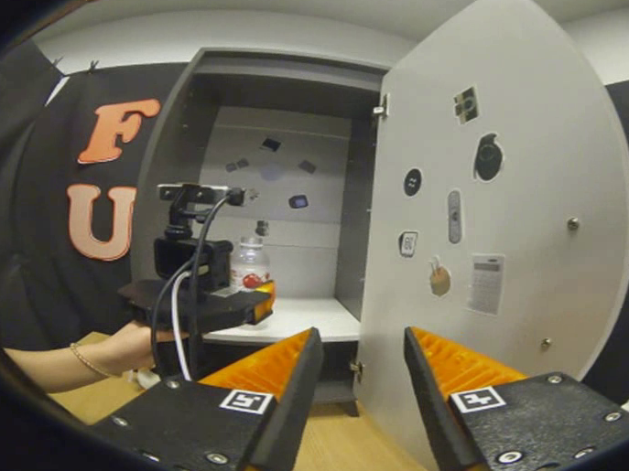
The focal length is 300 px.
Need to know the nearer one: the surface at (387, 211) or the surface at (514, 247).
The surface at (514, 247).
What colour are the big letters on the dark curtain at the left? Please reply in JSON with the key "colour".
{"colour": "orange"}
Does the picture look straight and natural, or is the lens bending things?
The wide-angle lens visibly bends the scene, with curved dark edges around the corners of the picture.
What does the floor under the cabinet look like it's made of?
It looks like light-coloured wood or a wood-effect material.
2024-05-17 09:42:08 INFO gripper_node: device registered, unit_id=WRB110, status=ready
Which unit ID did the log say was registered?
The log gives the unit ID as WRB110.
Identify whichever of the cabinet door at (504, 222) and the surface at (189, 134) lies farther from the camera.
The surface at (189, 134).
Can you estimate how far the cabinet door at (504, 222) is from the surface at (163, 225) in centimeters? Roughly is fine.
57 cm.
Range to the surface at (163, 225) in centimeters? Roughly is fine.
53 cm.
